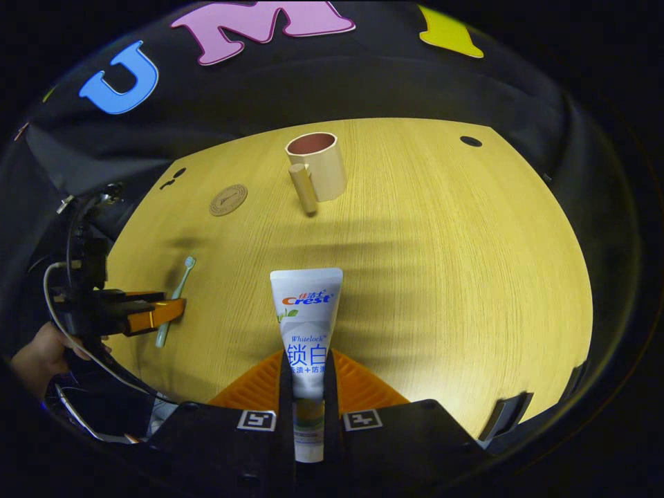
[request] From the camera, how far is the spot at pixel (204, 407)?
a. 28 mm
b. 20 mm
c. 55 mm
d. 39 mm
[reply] c. 55 mm
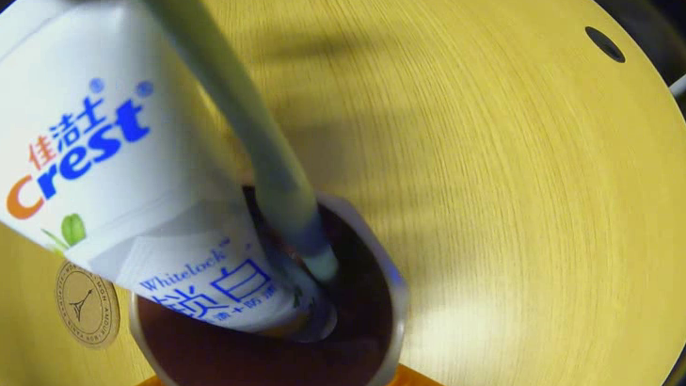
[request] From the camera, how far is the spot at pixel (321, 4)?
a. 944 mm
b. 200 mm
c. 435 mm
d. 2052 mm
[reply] b. 200 mm
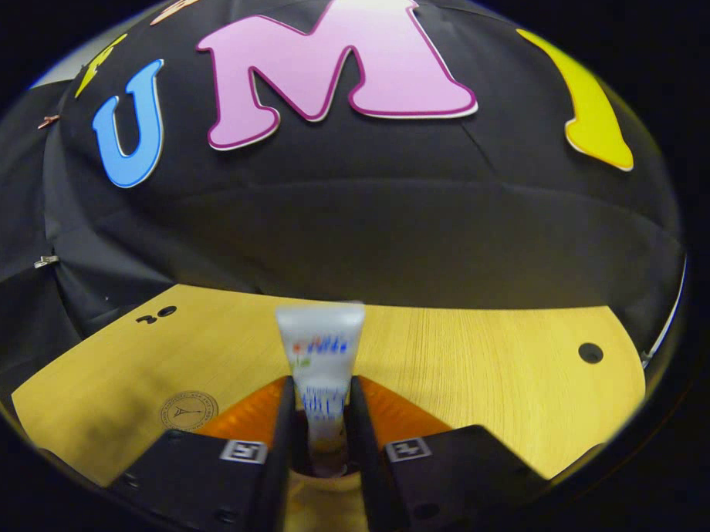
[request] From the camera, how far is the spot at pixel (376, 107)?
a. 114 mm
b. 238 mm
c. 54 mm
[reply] b. 238 mm
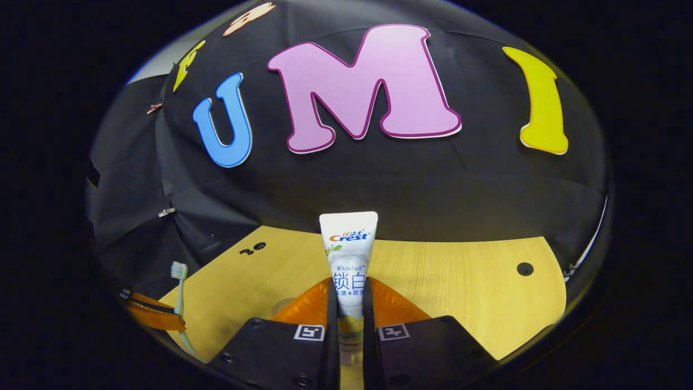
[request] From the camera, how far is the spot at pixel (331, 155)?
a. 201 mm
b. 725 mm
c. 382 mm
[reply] c. 382 mm
